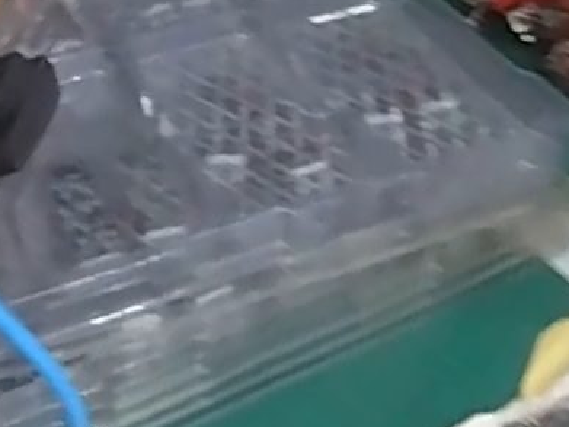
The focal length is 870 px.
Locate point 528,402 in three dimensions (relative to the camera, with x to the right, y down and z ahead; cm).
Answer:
(11.5, 9.0, 45.2)

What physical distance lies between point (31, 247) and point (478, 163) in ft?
0.770

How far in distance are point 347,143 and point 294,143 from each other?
2.9 centimetres

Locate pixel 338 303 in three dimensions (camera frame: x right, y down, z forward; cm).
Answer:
(2.6, 4.6, 46.3)

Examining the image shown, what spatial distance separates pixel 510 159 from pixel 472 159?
1.9 centimetres

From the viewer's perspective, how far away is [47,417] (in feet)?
1.302

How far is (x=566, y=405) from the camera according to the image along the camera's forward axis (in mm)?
453

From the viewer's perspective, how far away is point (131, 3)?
0.598 metres

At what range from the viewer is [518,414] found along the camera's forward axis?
447 millimetres

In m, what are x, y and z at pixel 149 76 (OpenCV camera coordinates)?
(-0.086, -0.086, 0.536)

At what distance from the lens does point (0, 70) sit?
39.3cm

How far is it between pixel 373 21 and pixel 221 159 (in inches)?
6.38

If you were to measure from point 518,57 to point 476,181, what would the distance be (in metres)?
0.291

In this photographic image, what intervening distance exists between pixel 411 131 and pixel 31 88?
21.9 centimetres

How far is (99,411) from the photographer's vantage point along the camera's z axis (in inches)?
16.27

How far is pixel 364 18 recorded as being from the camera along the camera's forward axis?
0.578 meters

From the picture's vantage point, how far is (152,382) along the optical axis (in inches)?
16.71

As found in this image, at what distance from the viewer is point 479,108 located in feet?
1.711
